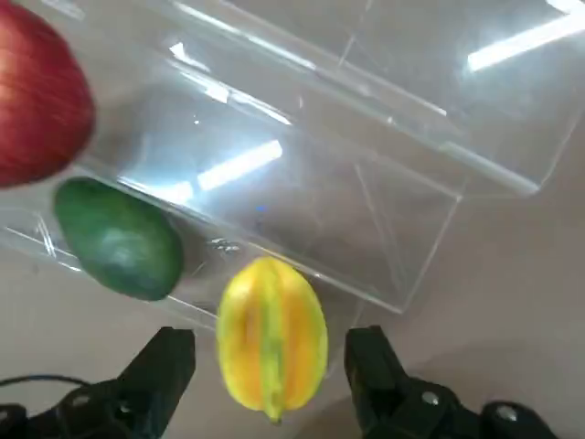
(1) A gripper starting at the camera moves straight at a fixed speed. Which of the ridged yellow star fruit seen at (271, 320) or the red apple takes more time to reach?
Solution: the ridged yellow star fruit
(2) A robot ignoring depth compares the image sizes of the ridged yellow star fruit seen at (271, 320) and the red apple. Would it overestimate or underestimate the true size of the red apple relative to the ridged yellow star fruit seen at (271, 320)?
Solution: overestimate
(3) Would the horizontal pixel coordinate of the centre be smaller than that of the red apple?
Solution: no
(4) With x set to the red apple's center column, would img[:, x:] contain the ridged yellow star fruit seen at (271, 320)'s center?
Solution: yes
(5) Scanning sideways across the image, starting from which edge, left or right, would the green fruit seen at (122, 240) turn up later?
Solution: right
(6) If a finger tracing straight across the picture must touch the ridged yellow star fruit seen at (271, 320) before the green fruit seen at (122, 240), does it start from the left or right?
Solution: right
